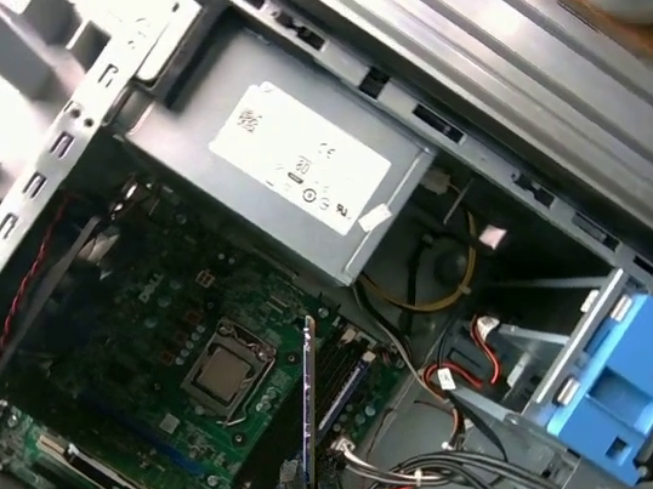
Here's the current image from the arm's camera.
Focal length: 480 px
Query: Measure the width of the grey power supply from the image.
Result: 8.0 cm.
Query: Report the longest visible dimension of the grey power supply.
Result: 12.0 cm.
